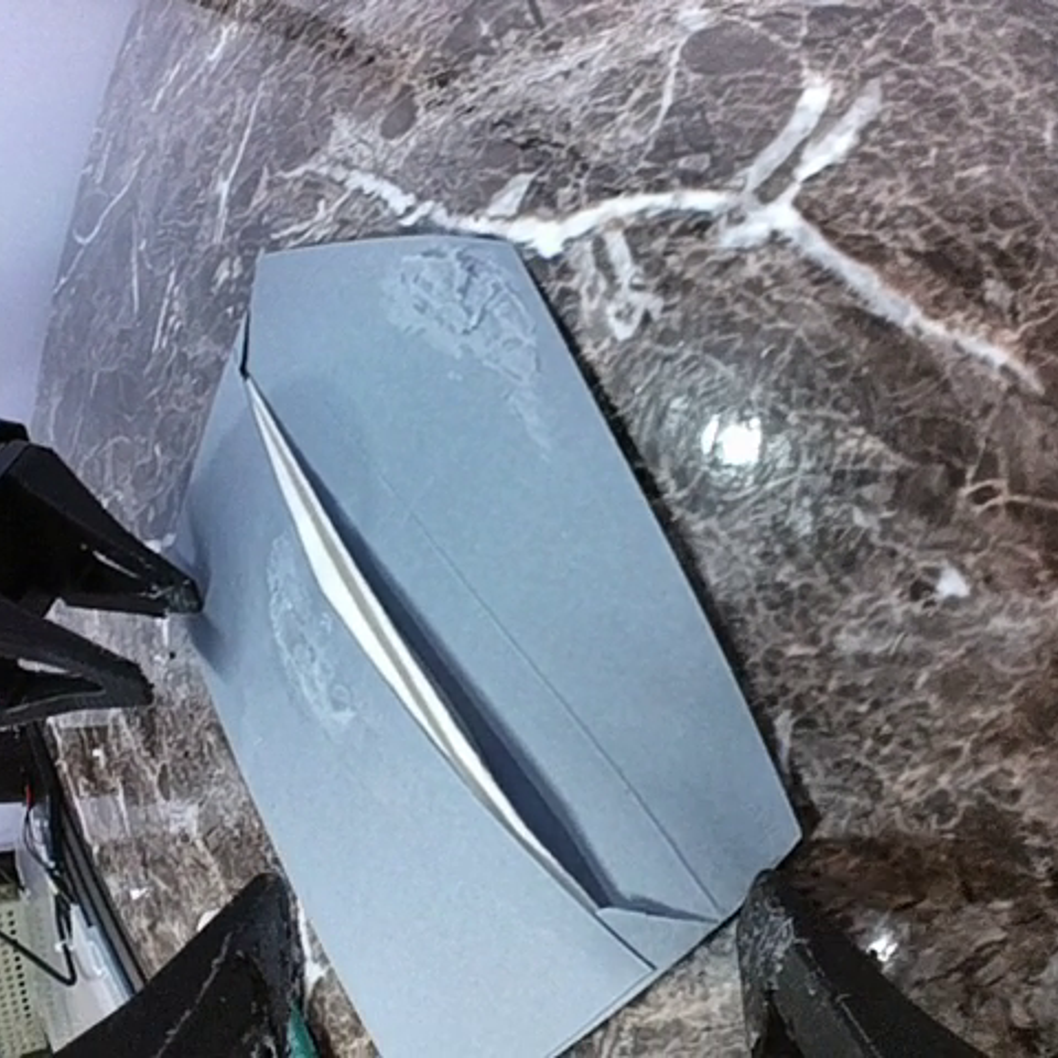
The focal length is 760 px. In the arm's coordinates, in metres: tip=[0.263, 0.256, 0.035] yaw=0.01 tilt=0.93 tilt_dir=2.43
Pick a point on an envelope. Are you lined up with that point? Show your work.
Envelope: at (497, 743)
Spot straight below the gripper: (625, 870)
Gap right in the image ≈ -0.028 m
Gap up in the image ≈ 0.017 m
Image right, in the arm's axes = (cos(yaw), sin(yaw)) = (cos(0.01), sin(0.01)) = (1.000, 0.010)
Image up, in the arm's axes = (-sin(yaw), cos(yaw)) = (-0.010, 1.000)
Move = gap right * image right + gap up * image up = -0.028 * (1.000, 0.010) + 0.017 * (-0.010, 1.000) = (-0.028, 0.017) m
Target = tip + move = (0.263, 0.256) + (-0.028, 0.017) = (0.235, 0.273) m
Length of the move = sqrt((-0.028)^2 + 0.017^2) = 0.033 m
Lined up (within 0.02 m)? 0.033 >= 0.02, so no
